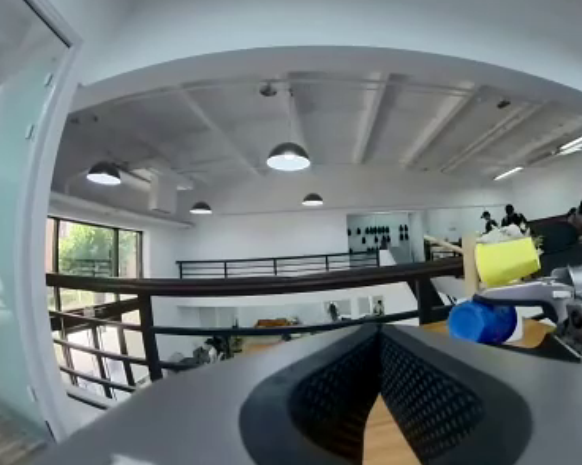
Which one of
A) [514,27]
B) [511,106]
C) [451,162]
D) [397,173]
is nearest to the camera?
[514,27]

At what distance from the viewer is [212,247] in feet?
24.031

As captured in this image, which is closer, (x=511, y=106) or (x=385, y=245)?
(x=511, y=106)

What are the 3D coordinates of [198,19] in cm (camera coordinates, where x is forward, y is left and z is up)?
(120.5, 68.2, 126.1)

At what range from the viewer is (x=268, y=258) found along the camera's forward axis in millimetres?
6981

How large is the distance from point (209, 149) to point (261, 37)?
4.581 meters

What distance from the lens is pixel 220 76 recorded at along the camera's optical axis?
1344mm

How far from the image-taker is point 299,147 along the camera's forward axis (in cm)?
268.7

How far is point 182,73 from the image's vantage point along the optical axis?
4.264ft

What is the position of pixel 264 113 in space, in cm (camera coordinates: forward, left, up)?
(406.3, 55.0, 207.8)

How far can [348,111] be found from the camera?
13.108 ft

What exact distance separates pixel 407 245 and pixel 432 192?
1825 millimetres

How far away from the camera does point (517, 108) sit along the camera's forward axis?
8.674 ft

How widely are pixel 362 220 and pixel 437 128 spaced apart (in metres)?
3.526

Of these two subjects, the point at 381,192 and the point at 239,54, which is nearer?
the point at 239,54

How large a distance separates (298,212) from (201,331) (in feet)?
19.473

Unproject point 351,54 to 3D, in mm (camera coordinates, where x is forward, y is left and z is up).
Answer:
(1068, -267, 968)

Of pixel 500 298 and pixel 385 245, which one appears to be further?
pixel 385 245

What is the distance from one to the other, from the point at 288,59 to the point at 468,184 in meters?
6.822

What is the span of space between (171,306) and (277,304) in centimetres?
312.2

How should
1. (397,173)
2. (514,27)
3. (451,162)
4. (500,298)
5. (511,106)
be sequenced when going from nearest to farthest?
(500,298) < (514,27) < (511,106) < (451,162) < (397,173)

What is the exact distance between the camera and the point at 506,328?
0.663 ft

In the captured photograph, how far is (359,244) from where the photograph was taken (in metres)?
6.789
